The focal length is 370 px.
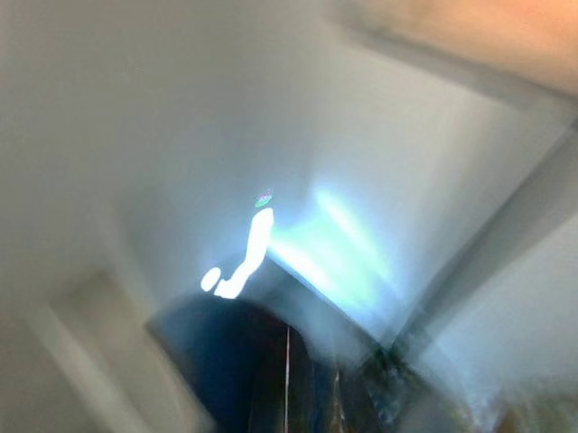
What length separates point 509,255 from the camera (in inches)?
36.16

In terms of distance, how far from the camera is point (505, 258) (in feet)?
3.042
